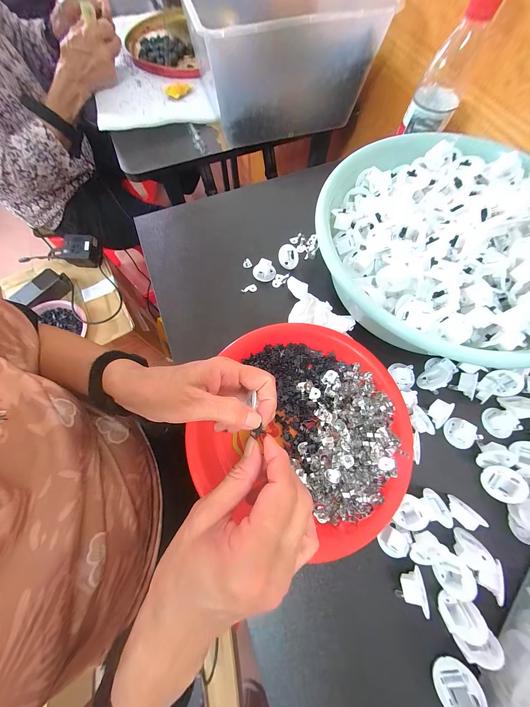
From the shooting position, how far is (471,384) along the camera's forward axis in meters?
0.26

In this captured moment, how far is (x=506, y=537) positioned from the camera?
0.23m

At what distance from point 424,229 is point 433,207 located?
4.1 cm

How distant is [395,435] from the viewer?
0.24m

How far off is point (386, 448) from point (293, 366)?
129mm

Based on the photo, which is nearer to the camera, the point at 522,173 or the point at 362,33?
the point at 522,173

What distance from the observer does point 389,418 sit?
245mm

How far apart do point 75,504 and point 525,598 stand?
41.2cm

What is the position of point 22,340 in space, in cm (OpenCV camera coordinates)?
(-25.3, -1.4, 24.0)

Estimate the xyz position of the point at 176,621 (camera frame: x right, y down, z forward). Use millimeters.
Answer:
(-48, 147, 126)

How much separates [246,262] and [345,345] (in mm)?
187

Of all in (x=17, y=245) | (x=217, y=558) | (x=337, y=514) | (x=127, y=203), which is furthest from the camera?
(x=17, y=245)

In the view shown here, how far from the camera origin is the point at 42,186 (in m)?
0.49

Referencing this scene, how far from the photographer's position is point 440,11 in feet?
1.07

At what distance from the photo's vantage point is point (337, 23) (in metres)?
0.32

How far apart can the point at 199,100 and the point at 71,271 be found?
1.804ft

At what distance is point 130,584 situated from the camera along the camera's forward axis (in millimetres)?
232

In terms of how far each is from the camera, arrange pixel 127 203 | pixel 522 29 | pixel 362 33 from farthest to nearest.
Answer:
1. pixel 127 203
2. pixel 362 33
3. pixel 522 29

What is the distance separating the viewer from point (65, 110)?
464 millimetres

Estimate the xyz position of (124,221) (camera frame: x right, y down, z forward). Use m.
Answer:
(-0.403, -0.376, 0.656)

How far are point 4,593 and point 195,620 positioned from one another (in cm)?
13.4

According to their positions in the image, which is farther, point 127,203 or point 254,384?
point 127,203

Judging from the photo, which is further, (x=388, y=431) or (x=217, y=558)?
(x=388, y=431)
